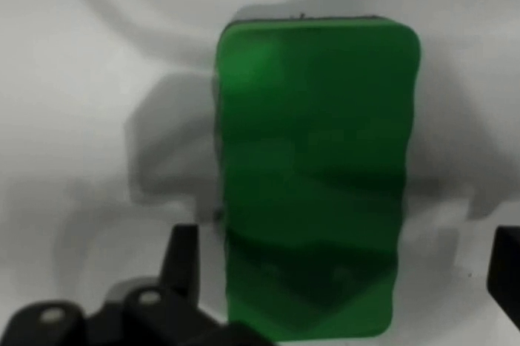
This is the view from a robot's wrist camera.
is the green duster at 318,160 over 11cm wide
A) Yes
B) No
B
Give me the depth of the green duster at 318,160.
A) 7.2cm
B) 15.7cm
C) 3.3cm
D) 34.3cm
B
